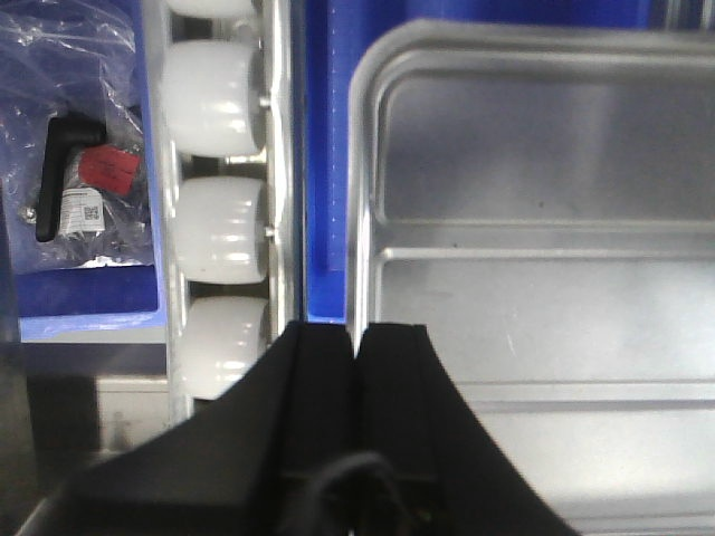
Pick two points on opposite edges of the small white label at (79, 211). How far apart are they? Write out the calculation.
Real size ≈ 4.8 cm
Endpoints: (78, 189), (81, 231)
Size in the image = √((81 − 78)² + (231 − 189)²) = 42 px
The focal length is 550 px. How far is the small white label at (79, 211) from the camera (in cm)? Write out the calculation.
Depth = focal length × real size ÷ size in the image = 550 × 4.8 ÷ 42 = 62.9 cm
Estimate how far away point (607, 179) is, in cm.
13.6
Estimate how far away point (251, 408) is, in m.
0.080
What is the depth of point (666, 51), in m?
0.124
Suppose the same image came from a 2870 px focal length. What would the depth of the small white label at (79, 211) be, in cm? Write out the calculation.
Depth = focal length × real size ÷ size in the image = 2870 × 4.8 ÷ 42 = 328.0 cm
